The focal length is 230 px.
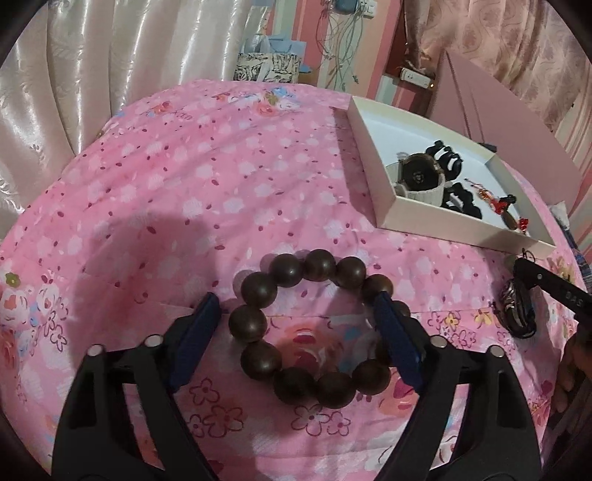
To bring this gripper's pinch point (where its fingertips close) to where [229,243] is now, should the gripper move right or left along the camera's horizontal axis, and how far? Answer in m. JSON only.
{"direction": "left", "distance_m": 0.041}

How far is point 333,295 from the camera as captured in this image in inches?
5.08

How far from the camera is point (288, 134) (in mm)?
237

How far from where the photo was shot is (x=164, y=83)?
0.340 m

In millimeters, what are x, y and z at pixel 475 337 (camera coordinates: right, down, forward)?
(131, 74, 116)

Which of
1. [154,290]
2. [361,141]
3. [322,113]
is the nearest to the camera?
[154,290]

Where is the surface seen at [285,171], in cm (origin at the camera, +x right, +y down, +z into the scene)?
(-0.9, -5.7, 19.5)

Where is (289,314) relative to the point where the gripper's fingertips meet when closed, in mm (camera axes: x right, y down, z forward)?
(-3, 7, -12)

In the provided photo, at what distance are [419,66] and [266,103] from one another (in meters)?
0.983

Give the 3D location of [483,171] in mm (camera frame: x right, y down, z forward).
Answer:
(351, -121, 306)

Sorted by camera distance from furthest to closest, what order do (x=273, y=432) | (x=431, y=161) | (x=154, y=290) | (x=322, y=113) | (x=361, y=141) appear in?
(x=322, y=113), (x=361, y=141), (x=431, y=161), (x=154, y=290), (x=273, y=432)

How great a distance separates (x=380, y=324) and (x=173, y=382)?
0.093 m

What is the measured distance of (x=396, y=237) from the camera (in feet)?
0.544

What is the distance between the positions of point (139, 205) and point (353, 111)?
274 mm

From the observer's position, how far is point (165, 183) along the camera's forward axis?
158mm

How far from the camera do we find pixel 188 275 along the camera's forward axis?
121 mm

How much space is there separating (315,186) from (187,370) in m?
0.161

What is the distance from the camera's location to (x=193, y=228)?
0.142 meters

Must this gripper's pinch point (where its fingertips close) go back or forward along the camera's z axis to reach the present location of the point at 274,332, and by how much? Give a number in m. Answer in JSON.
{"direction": "back", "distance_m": 0.019}

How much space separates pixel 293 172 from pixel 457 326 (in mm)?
182

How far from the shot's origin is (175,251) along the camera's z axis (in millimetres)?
129

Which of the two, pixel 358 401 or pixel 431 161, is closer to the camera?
pixel 358 401

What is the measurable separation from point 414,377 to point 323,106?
14.19 inches

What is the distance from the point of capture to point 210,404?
0.265ft

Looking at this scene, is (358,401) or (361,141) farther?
(361,141)

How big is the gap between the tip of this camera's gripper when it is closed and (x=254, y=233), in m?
0.049
